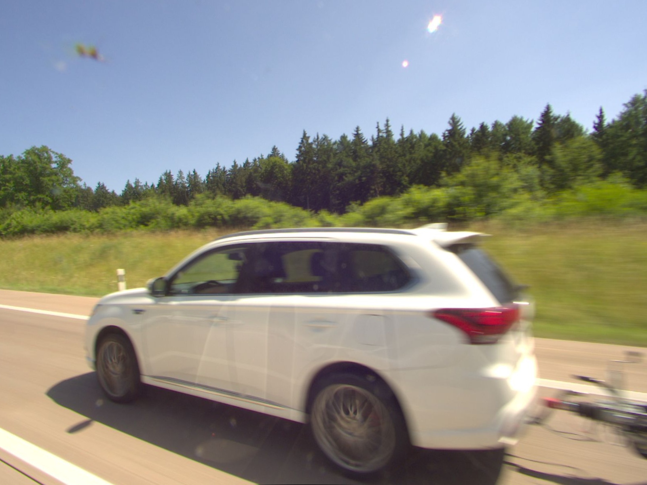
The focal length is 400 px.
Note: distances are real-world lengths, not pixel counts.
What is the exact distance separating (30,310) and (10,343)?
15.6 ft

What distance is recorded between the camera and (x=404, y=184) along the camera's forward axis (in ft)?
253

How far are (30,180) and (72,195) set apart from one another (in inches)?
283

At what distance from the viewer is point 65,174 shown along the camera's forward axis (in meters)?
77.3

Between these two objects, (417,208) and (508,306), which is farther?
(417,208)

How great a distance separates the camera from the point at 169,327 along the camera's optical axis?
3520mm

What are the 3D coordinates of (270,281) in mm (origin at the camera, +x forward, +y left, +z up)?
(3209, 436, -310)

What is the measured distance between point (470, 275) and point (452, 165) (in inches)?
3079

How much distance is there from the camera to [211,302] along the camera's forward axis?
3.37 m

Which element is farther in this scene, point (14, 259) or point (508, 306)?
point (14, 259)

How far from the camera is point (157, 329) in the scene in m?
3.63

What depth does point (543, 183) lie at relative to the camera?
38.9 m

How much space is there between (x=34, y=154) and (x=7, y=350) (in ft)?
276

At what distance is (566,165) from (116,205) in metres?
41.4

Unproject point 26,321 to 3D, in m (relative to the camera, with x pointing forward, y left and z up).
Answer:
(8.61, 6.73, -1.72)

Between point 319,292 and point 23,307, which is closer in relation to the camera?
point 319,292

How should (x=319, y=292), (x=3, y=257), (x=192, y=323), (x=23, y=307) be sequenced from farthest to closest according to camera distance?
(x=3, y=257), (x=23, y=307), (x=192, y=323), (x=319, y=292)

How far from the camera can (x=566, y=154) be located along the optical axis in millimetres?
38533

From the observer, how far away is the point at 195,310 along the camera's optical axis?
11.2 feet

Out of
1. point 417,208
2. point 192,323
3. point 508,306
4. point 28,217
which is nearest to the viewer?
point 508,306

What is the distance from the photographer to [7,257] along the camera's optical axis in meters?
27.7

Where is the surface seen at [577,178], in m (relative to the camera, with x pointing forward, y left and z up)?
(36.53, -22.44, 5.47)

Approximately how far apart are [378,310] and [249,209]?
78.2ft
